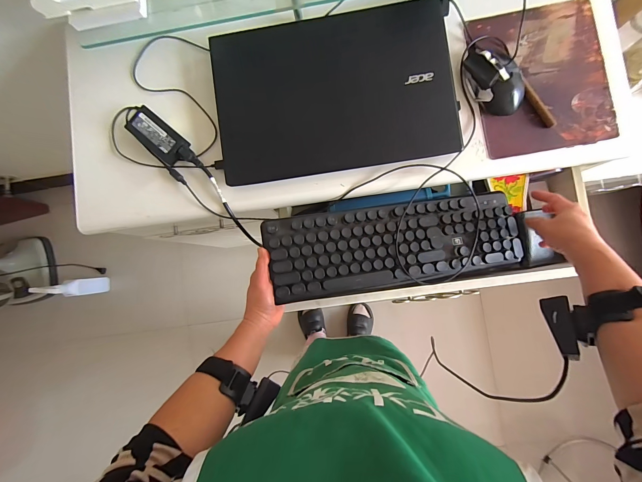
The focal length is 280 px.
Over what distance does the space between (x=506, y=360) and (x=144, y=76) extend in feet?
4.512

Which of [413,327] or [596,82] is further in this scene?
[413,327]

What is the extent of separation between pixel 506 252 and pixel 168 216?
573mm

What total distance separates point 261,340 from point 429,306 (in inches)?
34.40

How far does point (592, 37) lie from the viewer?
0.444 m

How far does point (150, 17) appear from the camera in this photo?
0.447 m

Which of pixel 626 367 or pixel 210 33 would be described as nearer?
pixel 626 367

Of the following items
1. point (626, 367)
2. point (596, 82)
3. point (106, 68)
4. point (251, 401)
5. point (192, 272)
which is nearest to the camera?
point (626, 367)

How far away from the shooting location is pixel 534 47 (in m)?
0.454

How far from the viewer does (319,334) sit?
1.088 m

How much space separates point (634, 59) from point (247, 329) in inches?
36.75

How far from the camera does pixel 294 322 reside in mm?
1170

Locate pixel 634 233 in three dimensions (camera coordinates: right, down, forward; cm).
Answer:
(110.7, -2.6, 100.0)

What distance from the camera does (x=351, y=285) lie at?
447 mm

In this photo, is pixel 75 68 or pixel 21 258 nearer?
pixel 75 68

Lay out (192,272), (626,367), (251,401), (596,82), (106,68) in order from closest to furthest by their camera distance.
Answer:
(626,367), (251,401), (596,82), (106,68), (192,272)

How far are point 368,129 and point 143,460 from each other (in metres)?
0.547

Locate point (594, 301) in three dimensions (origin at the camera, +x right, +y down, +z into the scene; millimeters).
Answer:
(304, 67, 315)

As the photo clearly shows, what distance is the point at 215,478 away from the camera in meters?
0.191

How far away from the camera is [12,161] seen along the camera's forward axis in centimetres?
107.7

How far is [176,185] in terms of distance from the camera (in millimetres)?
482

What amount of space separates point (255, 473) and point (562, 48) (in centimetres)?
68.5

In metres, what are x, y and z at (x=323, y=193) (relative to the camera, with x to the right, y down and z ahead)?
(0.004, -0.079, 0.475)
